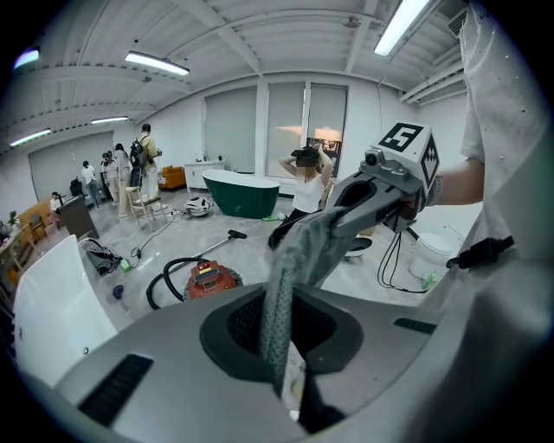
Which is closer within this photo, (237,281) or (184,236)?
(237,281)

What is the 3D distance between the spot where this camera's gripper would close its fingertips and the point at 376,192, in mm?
154

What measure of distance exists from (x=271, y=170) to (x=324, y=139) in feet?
4.577

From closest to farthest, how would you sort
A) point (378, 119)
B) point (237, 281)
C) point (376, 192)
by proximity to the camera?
1. point (376, 192)
2. point (237, 281)
3. point (378, 119)

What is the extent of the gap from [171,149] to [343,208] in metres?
5.142

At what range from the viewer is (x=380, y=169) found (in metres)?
0.142

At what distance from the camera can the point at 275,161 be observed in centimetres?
291.7

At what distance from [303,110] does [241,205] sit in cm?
242.2

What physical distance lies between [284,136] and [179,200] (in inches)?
111.90

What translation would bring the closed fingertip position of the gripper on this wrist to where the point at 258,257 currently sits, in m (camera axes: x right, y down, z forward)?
(-0.185, 0.331, 1.200)

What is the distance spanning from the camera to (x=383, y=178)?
14.2 centimetres

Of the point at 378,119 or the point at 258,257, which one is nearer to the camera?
the point at 258,257

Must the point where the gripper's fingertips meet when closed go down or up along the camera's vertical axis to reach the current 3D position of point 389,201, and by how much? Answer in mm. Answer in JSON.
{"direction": "up", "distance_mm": 76}

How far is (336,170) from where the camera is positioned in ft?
8.921

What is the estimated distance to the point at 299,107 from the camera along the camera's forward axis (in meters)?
2.254

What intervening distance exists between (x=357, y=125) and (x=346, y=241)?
126.23 inches

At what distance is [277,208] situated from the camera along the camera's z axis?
2.466 metres

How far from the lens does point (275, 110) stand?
2385 millimetres

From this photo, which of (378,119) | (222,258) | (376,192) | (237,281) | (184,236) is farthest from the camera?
(378,119)

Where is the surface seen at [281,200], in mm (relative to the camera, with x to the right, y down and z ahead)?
(137, -446, 2864)

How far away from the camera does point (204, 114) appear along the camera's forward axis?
2.692 m

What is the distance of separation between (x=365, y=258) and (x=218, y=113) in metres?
4.282

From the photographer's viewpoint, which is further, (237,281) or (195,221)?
(195,221)

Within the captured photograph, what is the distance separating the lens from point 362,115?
195.7 cm

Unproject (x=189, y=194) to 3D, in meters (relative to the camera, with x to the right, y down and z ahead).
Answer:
(-2.291, -0.694, 3.058)

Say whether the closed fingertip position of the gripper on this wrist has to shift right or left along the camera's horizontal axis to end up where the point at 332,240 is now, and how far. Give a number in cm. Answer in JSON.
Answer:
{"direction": "right", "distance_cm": 6.7}

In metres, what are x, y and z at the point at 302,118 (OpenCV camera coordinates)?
(0.580, -2.186, 2.360)
